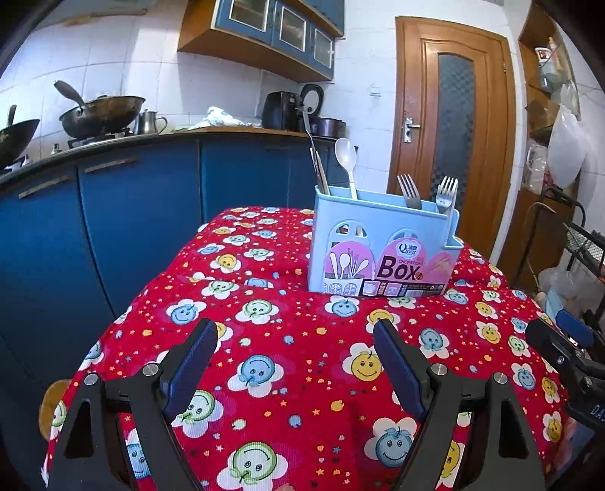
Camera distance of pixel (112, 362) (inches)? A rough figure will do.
5 inches
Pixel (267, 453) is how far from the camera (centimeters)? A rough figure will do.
10 centimeters
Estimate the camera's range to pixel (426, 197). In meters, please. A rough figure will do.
1.35 meters
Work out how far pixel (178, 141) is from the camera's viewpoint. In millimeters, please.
535 millimeters
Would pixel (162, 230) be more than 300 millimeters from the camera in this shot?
yes
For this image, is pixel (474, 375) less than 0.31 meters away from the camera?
yes
